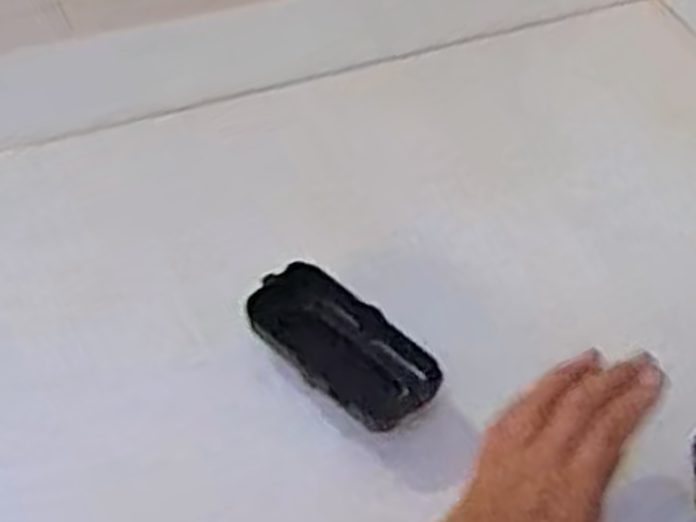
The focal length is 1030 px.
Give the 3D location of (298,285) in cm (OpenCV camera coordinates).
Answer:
(-2.6, 1.4, 56.2)

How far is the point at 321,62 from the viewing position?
28.03 inches

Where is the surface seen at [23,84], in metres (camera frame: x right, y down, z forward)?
(-0.212, -0.116, 0.717)

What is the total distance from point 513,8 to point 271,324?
1.167ft

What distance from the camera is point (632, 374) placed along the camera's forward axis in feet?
1.60

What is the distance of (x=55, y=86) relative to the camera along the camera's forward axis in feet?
2.35

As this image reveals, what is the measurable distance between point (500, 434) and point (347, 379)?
89 millimetres

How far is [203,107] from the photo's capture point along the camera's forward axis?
68.1cm

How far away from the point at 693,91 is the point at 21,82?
18.54 inches

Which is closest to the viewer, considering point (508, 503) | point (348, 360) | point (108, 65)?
point (508, 503)

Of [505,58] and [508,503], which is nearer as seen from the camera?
[508,503]

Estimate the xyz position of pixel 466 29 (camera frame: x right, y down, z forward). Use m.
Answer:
(0.087, -0.170, 0.761)

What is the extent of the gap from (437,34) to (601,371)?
1.131 ft

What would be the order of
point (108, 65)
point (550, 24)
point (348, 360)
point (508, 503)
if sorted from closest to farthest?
point (508, 503)
point (348, 360)
point (108, 65)
point (550, 24)

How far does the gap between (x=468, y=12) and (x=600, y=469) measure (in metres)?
0.42

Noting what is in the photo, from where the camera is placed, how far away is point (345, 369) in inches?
21.31

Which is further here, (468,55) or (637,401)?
(468,55)

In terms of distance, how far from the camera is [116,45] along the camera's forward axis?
70.3 cm

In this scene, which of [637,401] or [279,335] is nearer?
[637,401]

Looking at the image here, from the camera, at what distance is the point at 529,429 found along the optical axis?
485 mm

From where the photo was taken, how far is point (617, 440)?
0.47 meters

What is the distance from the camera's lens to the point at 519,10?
2.548 ft

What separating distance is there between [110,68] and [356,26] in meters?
0.17
